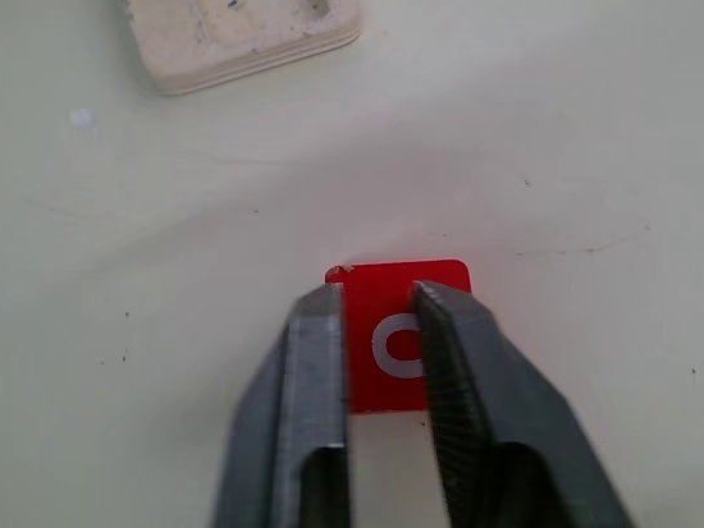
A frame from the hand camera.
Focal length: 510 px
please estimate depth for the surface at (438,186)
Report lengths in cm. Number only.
12.3
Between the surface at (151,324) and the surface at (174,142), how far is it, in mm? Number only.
47
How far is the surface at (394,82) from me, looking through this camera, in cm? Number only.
13.4
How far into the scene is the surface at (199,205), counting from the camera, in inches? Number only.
4.8
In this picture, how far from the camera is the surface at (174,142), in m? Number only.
0.127
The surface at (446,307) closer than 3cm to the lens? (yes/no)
no
